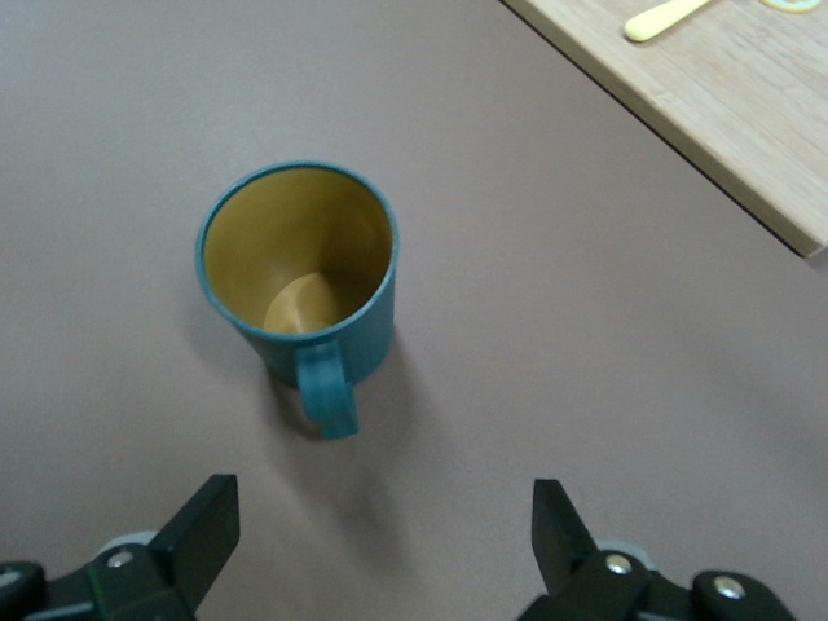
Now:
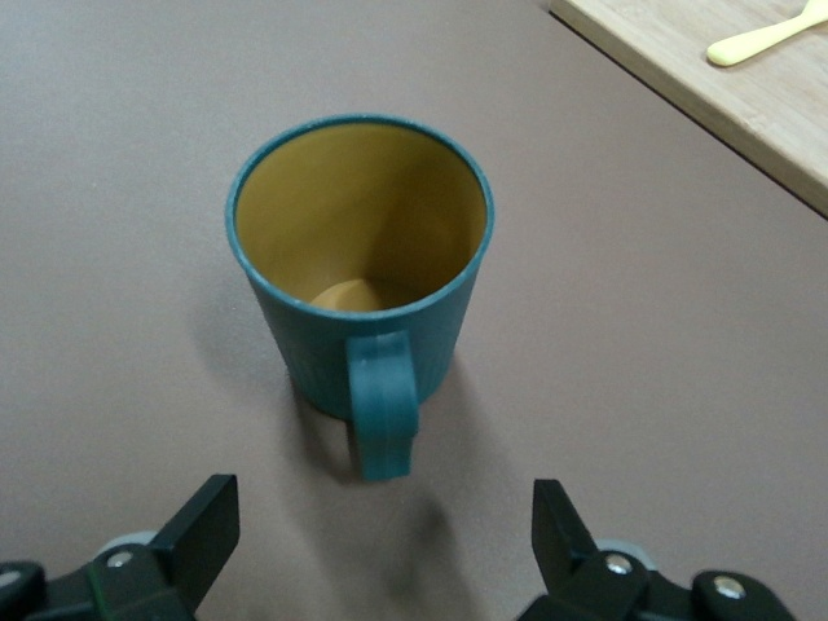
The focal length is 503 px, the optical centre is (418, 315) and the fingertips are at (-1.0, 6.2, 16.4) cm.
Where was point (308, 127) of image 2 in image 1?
[254, 176]
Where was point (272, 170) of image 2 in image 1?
[229, 211]
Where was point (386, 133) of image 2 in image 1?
[316, 175]
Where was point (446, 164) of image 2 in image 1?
[363, 196]
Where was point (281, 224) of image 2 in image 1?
[241, 248]
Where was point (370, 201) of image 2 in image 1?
[312, 219]
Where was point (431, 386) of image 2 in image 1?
[375, 360]
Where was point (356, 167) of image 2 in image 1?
[296, 198]
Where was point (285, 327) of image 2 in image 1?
[250, 341]
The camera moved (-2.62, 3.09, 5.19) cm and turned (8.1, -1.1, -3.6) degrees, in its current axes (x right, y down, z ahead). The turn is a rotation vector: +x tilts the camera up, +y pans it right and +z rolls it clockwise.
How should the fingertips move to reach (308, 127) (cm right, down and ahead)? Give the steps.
In image 1: (254, 176)
Lens distortion: small
Without the rotation = (254, 176) rotated by (-8.1, 1.1, 3.6) degrees = (276, 241)
Parallax in y = 241 - 127 = 114 px
Pixels from centre = 241 - 315 = -74 px
Depth = (focal length * move down - pixels from centre * move ahead) / parallax = (503 * 3.09 - (-74) * 5.19) / 114 = (1554.27 - (-384.06)) / 114 = 1938.33 / 114 = 17.0 cm
Right of the camera = (x - centre x) * depth / focal length = (308 - 418) * 17.0 / 503 = -3.7 cm
Down from the camera = (y - centre y) * depth / focal length = (127 - 315) * 17.0 / 503 = -6.4 cm
Offset = (right, down, depth) - fingertips = (-3.7, -6.4, 17.0) - (-1.0, 6.2, 16.4) = (-2.7, -12.6, 0.6) cm
Would closing now pinch that exact spot? no
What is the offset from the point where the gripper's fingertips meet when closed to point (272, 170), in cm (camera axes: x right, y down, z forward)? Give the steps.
In image 1: (229, 211)
Lens distortion: small
Without the rotation = (229, 211) rotated by (-8.1, 1.1, 3.6) degrees = (248, 273)
Parallax in y = 273 - 170 = 103 px
Pixels from centre = 273 - 315 = -42 px
Depth = (focal length * move down - pixels from centre * move ahead) / parallax = (503 * 3.09 - (-42) * 5.19) / 103 = (1554.27 - (-217.98)) / 103 = 1772.25 / 103 = 17.2 cm
Right of the camera = (x - centre x) * depth / focal length = (272 - 418) * 17.2 / 503 = -5.0 cm
Down from the camera = (y - centre y) * depth / focal length = (170 - 315) * 17.2 / 503 = -5.0 cm
Offset = (right, down, depth) - fingertips = (-5.0, -5.0, 17.2) - (-1.0, 6.2, 16.4) = (-4.0, -11.2, 0.8) cm
Would closing now pinch that exact spot? no
